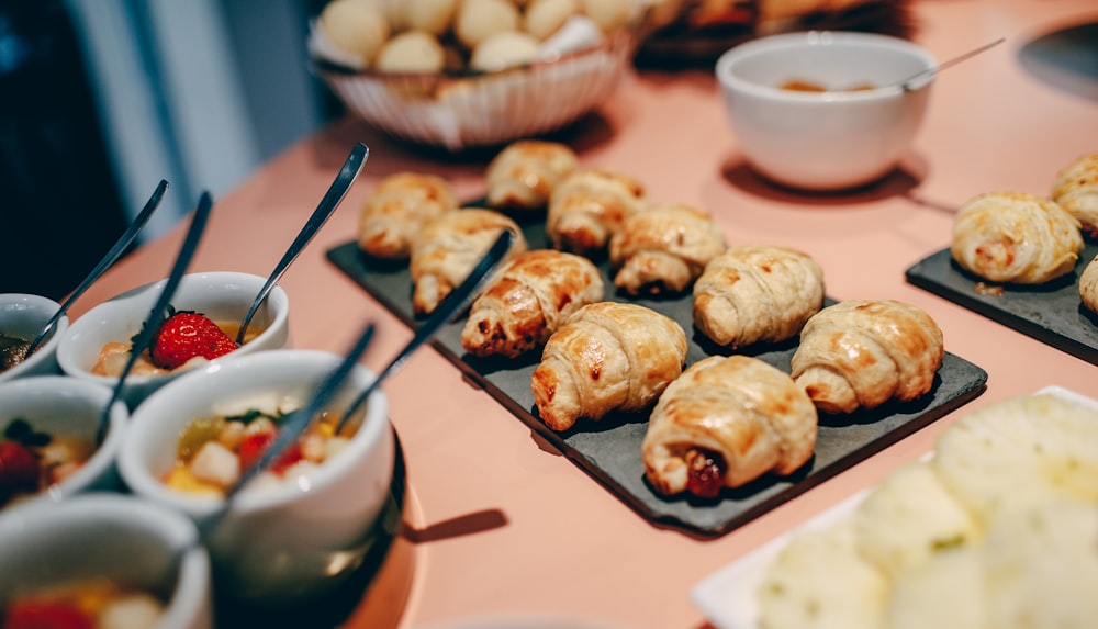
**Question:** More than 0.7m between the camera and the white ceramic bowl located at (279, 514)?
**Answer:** No

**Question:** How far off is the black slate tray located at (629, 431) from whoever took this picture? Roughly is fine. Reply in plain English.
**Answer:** The black slate tray located at (629, 431) is at a depth of 50cm.

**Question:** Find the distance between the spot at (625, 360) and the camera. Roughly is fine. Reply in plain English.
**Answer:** The camera is separated from the spot at (625, 360) by 49cm.

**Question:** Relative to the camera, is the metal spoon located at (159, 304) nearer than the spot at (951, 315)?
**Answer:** Yes

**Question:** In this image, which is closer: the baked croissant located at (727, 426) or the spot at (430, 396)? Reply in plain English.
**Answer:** Of the baked croissant located at (727, 426) and the spot at (430, 396), nearest the camera position is the baked croissant located at (727, 426).

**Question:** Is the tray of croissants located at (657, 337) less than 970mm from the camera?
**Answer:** Yes

